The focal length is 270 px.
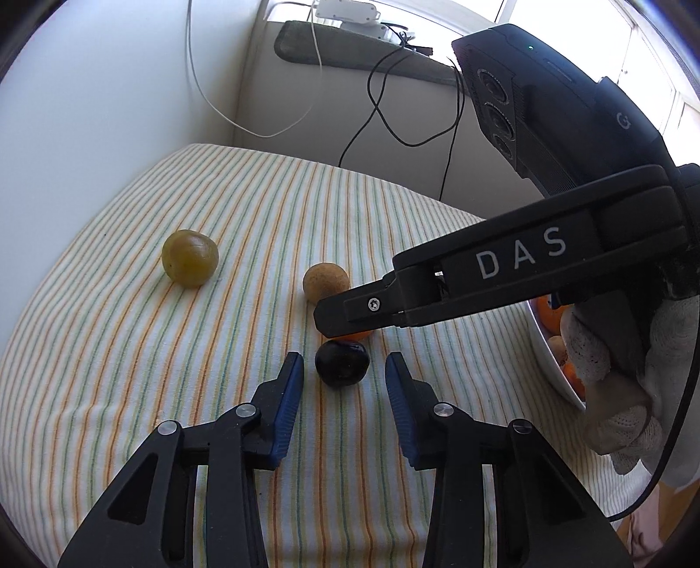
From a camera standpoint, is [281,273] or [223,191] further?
[223,191]

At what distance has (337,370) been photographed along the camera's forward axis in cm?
11.4

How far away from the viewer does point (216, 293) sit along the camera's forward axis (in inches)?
5.41

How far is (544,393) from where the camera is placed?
150mm

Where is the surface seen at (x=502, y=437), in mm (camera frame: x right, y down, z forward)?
(47, 44, 61)

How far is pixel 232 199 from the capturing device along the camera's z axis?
197 millimetres

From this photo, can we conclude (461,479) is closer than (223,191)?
Yes

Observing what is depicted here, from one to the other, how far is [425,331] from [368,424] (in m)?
0.073

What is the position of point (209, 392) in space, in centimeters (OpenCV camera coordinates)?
(-5.9, 4.4, 10.1)

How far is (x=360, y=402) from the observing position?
0.119m

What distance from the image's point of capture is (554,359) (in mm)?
126

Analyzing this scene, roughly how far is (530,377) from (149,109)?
40.6 cm

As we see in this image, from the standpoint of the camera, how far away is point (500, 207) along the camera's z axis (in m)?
0.501

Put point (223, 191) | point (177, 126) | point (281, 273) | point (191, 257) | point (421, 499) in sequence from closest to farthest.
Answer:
point (421, 499) < point (191, 257) < point (281, 273) < point (223, 191) < point (177, 126)

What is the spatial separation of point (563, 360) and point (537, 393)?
0.032 metres

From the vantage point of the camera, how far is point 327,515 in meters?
0.079

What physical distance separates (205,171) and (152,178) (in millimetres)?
56

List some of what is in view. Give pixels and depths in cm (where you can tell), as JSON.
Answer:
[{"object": "white bowl", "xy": [552, 367], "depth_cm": 13.1}, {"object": "dark plum", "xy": [342, 369], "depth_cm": 11.4}, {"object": "orange fruit", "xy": [350, 337]}]
